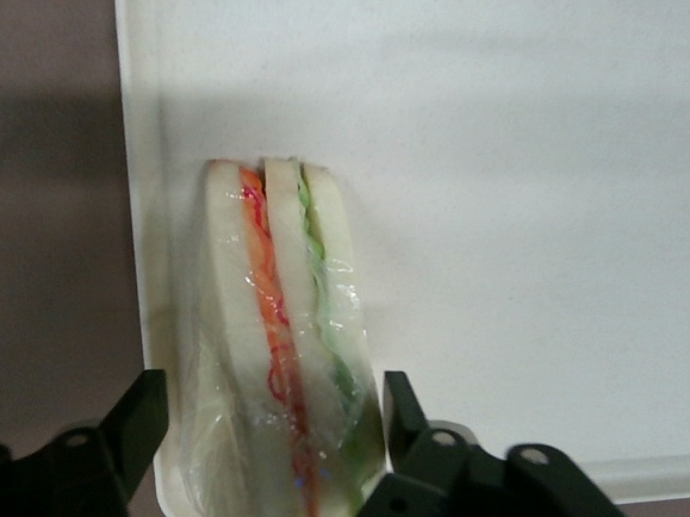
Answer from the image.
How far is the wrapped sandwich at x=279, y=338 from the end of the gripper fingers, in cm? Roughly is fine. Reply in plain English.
Distance is 3 cm.

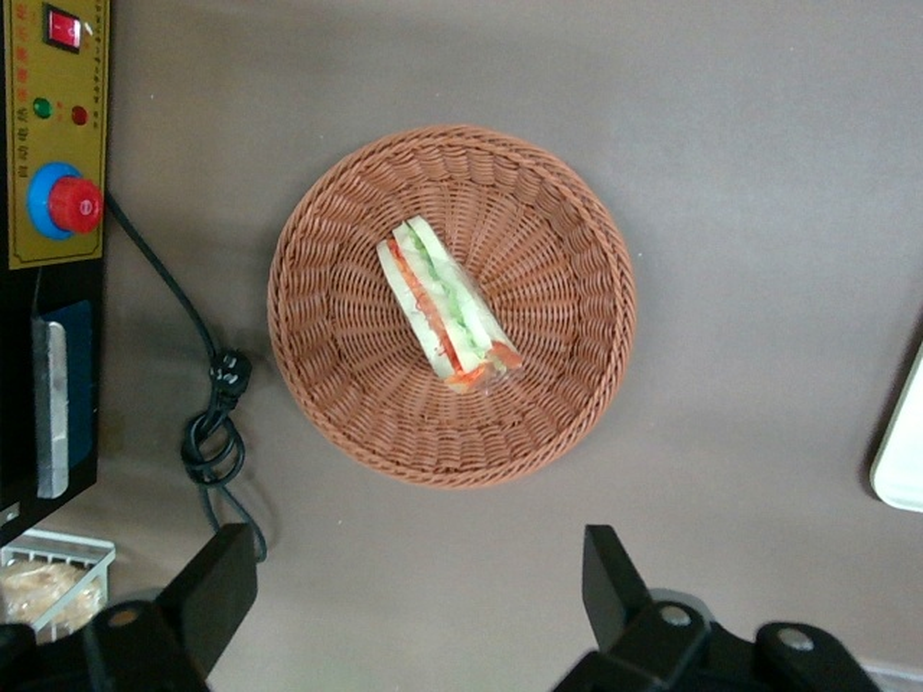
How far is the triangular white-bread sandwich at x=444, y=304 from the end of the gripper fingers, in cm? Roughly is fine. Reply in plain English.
Distance is 25 cm.

